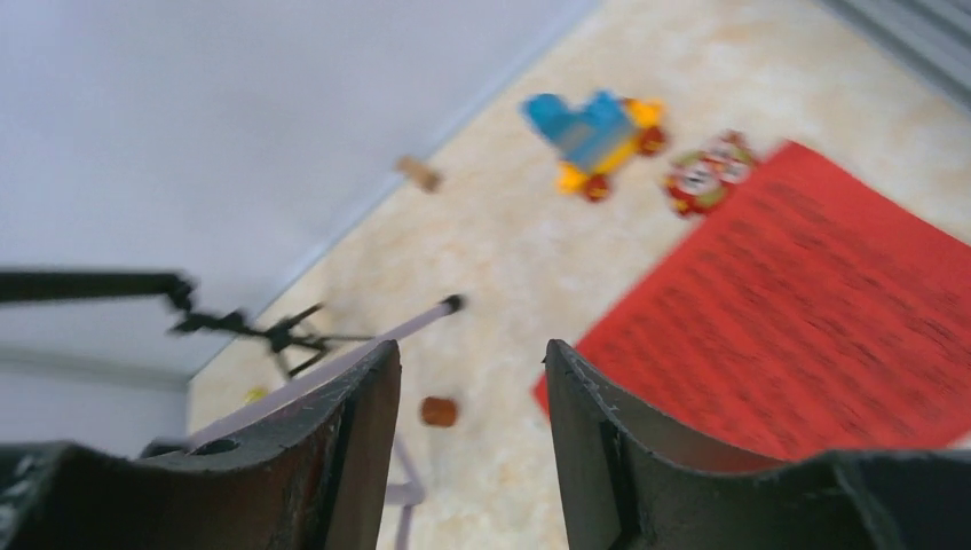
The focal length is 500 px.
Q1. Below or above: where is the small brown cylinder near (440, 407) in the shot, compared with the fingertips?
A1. below

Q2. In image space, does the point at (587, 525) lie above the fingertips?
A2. no

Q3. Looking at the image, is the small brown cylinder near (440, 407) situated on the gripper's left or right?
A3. left

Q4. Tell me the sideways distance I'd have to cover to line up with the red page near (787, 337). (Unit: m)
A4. right by 0.213

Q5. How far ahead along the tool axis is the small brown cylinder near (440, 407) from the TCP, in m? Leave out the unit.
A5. 0.142

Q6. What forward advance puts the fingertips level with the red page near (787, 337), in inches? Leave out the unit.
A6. 4.2

